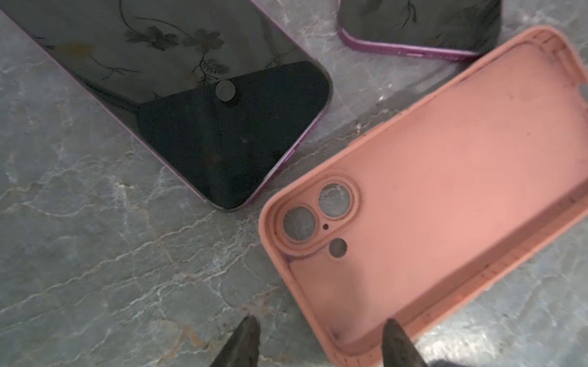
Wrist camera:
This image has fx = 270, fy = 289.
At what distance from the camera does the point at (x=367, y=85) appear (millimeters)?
115
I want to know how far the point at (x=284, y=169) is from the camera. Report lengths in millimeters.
117
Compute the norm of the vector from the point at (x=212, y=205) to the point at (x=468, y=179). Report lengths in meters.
0.110
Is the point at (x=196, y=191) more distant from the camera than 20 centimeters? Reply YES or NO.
NO
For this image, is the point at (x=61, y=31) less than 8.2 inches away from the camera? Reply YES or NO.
YES
